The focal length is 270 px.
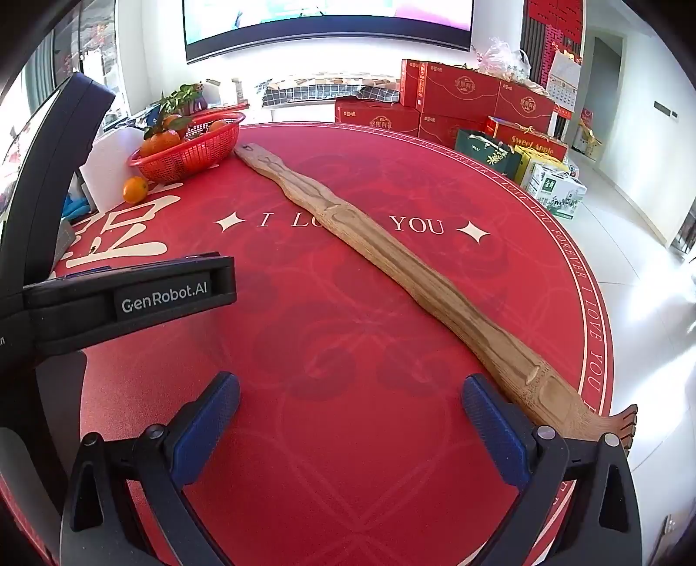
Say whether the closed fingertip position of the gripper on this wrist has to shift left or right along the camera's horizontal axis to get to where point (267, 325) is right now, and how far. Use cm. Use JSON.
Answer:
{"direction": "left", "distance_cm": 4.5}

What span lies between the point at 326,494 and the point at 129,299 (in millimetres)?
101

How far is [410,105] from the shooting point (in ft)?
3.74

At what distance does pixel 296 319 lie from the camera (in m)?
0.14

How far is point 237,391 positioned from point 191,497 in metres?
0.06

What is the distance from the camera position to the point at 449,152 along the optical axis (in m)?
0.31

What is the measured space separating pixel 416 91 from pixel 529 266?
1388mm

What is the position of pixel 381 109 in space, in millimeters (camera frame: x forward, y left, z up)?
(1076, -152, 925)

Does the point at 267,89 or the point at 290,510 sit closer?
the point at 290,510

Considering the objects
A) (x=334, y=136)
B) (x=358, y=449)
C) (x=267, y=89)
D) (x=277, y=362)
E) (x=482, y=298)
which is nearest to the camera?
(x=358, y=449)

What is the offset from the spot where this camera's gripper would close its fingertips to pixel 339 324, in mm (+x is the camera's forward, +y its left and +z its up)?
(7, 7, 23)

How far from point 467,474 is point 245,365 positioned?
0.11m

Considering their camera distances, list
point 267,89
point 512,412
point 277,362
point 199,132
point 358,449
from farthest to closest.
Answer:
point 267,89
point 199,132
point 277,362
point 358,449
point 512,412

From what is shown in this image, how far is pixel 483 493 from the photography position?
0.267ft

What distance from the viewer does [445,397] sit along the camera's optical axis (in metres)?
0.11

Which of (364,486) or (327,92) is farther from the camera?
(327,92)

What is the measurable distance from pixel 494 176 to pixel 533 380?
0.855 feet

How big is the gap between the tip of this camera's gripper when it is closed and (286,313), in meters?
0.05

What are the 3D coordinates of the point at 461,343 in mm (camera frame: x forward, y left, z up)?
(129, -57, -24)

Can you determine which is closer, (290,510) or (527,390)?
(290,510)

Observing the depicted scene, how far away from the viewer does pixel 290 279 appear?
0.510 feet

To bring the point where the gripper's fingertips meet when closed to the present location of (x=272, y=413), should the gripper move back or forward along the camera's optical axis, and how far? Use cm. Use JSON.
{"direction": "back", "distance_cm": 2.3}

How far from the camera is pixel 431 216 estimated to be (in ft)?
0.66

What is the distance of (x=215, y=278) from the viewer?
0.315 ft

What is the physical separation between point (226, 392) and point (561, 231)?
0.30m

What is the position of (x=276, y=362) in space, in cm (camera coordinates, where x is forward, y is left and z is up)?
(12.2, 3.5, -3.0)

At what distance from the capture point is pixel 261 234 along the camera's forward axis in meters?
0.18
